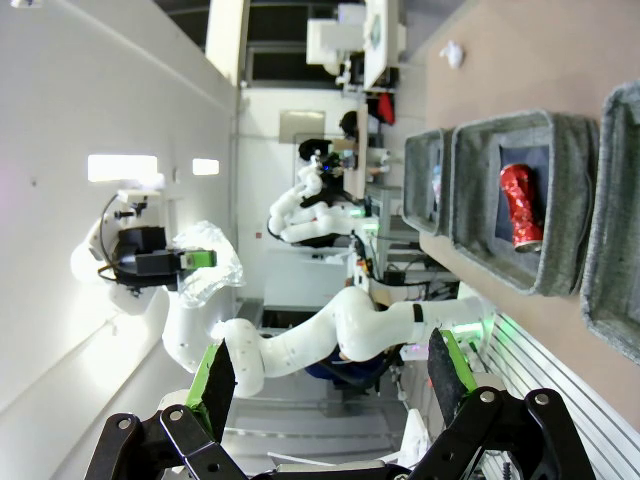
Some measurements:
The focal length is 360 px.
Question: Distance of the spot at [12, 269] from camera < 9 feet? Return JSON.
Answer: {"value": true}

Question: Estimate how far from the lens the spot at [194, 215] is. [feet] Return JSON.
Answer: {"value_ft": 12.9}

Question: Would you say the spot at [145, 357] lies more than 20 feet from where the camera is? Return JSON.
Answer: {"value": false}

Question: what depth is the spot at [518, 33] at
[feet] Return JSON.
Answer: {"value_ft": 1.5}

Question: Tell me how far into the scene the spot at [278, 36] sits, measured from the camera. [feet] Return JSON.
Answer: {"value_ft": 18.6}

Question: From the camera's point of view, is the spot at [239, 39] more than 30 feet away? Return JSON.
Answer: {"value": false}

